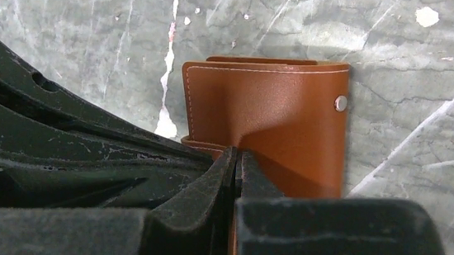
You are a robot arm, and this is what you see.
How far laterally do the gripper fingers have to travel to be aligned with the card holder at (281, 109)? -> right by 1.6 cm
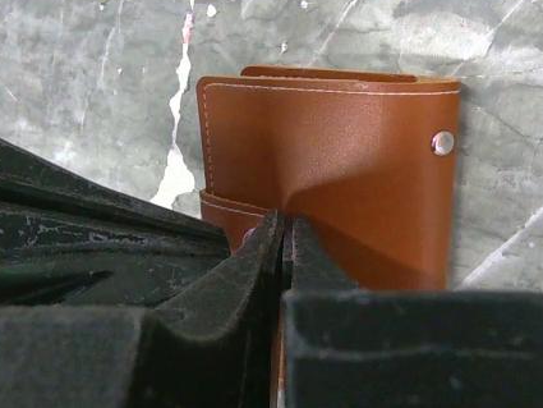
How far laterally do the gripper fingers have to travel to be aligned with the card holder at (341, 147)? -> right by 1.3 cm
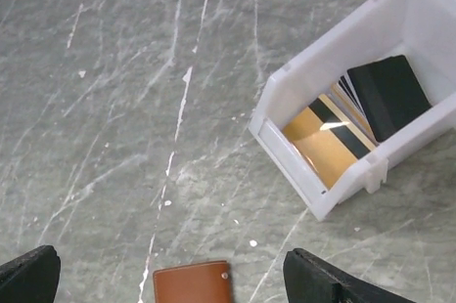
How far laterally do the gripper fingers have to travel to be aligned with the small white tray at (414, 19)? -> right by 20.1 cm
